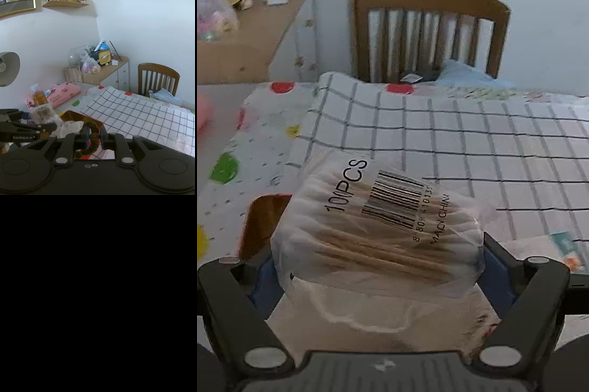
The distance between the lens and the cotton swab pack at (x=383, y=221) is 13.8 centimeters.
Measured from the camera, the spot at pixel (x=348, y=148) is 49.3 centimeters away.
Seen from the camera, the spot at pixel (x=428, y=59) lies further off than the spot at pixel (x=288, y=75) by about 36.6 centimeters.
The camera sees the spot at pixel (x=330, y=55) at a depth of 122.9 centimeters.
